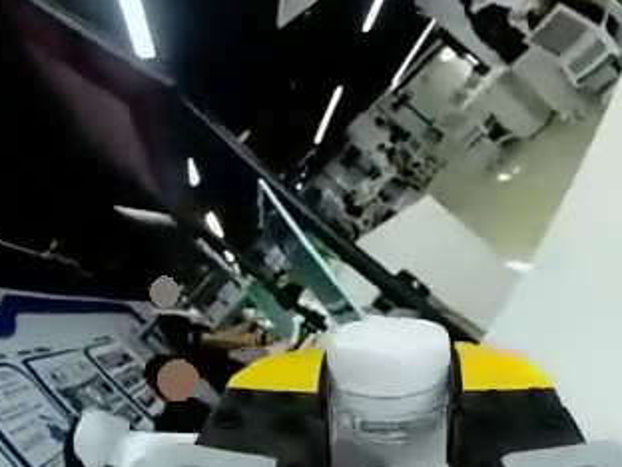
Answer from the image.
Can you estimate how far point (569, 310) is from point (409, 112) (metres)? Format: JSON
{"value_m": 5.07}
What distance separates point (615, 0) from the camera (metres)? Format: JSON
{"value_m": 2.16}
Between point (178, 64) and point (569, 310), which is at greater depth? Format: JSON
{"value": "point (178, 64)"}
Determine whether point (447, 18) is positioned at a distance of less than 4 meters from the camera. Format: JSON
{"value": false}
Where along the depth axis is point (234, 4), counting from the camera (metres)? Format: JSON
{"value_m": 2.96}
